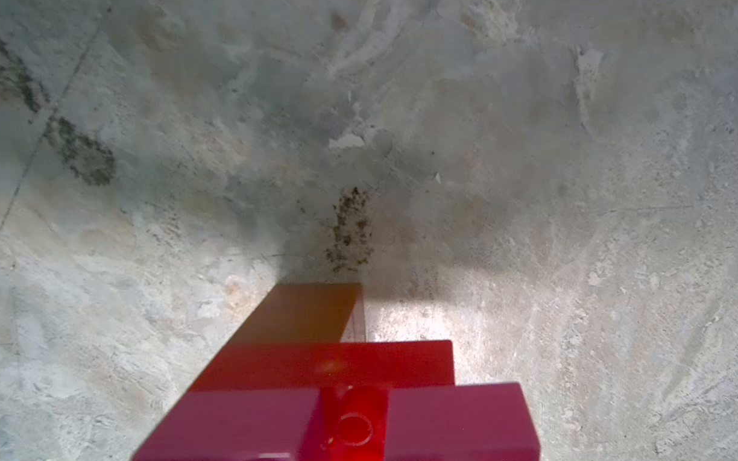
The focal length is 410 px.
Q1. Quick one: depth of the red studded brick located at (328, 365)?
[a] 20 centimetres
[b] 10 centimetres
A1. [b]

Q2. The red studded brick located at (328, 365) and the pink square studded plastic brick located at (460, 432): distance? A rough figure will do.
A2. 4 centimetres.

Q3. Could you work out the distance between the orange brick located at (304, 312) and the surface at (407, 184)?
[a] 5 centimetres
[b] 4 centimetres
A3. [a]

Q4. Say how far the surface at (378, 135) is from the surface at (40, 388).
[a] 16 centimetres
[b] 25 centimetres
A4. [a]

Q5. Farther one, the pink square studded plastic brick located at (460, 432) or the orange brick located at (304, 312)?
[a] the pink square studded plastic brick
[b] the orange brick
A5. [b]

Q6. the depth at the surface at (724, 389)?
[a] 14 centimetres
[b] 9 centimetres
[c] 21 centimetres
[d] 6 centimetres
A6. [a]

